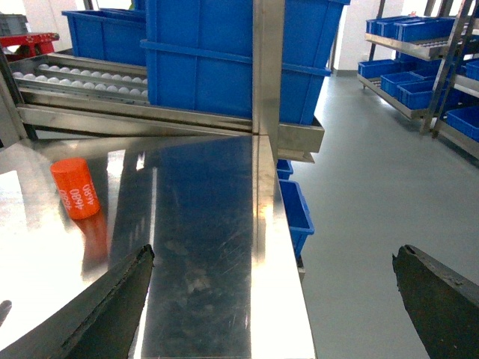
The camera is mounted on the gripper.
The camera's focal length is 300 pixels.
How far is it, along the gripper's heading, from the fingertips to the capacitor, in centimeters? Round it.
Roughly 29 centimeters.

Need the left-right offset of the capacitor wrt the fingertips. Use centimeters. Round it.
26 centimeters left, more or less.

